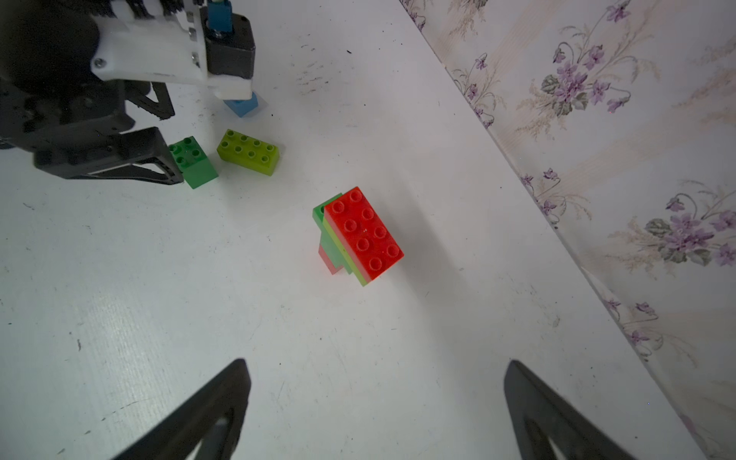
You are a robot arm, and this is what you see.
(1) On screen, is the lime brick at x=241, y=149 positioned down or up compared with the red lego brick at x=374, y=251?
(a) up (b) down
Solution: a
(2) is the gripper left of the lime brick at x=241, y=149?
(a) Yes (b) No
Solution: b
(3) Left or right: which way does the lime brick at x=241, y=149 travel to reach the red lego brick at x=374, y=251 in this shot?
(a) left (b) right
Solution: b
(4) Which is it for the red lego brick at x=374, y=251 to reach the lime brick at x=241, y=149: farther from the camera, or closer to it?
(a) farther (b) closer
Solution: a
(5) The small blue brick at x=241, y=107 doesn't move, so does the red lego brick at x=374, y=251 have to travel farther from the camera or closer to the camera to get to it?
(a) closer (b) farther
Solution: b
